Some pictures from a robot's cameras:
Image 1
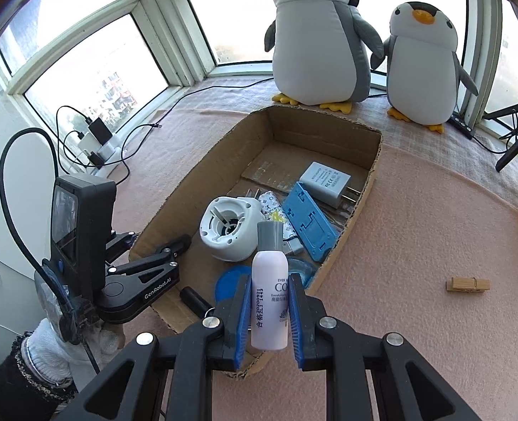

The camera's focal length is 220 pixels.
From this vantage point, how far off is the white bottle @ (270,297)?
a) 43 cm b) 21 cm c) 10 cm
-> c) 10 cm
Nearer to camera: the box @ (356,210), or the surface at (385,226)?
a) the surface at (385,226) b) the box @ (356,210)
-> b) the box @ (356,210)
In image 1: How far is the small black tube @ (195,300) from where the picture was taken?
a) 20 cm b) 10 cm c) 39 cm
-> a) 20 cm
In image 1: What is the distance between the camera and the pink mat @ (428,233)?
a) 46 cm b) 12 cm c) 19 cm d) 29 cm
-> c) 19 cm
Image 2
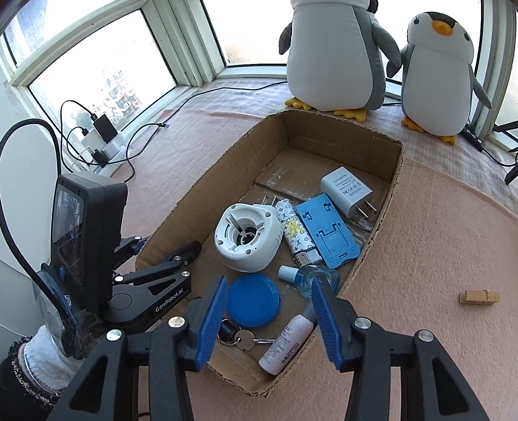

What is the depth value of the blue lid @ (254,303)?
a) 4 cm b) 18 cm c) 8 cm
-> b) 18 cm
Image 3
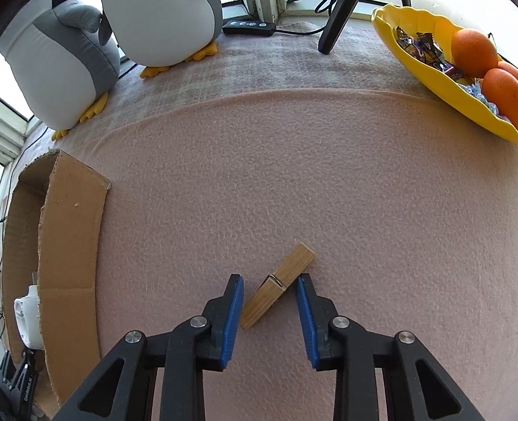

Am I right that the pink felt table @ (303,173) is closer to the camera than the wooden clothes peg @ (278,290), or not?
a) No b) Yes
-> a) No
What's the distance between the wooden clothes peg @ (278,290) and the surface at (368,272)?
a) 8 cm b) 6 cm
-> b) 6 cm
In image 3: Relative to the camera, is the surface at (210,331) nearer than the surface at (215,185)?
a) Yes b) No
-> a) Yes
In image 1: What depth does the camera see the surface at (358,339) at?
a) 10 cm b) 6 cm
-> b) 6 cm
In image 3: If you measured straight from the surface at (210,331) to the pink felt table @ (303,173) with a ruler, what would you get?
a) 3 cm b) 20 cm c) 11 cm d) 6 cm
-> c) 11 cm
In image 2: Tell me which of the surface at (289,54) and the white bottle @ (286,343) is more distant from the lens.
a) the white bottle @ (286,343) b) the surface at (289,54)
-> b) the surface at (289,54)
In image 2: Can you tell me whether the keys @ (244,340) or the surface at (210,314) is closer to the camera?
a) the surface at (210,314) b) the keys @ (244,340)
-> a) the surface at (210,314)
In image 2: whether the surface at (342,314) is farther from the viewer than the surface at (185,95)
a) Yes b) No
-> b) No
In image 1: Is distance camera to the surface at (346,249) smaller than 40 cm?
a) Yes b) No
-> a) Yes
